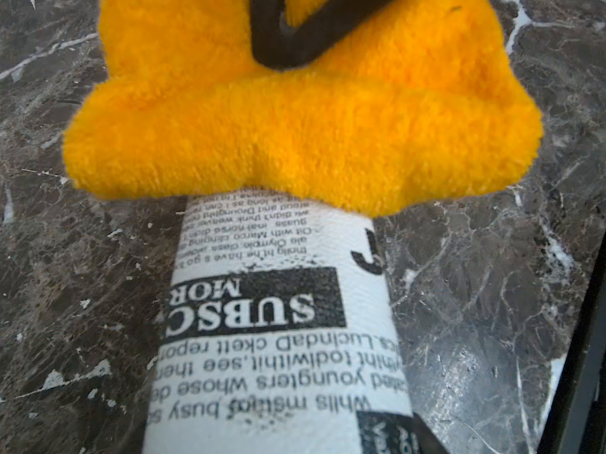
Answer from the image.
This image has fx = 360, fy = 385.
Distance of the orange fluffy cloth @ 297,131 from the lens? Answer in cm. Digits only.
9.7
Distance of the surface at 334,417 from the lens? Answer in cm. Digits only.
7.0
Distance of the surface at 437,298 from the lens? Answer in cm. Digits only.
20.6
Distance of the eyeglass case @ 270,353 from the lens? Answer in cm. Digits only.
7.7
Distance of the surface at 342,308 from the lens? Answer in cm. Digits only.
8.5
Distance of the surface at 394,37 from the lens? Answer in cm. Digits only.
10.7
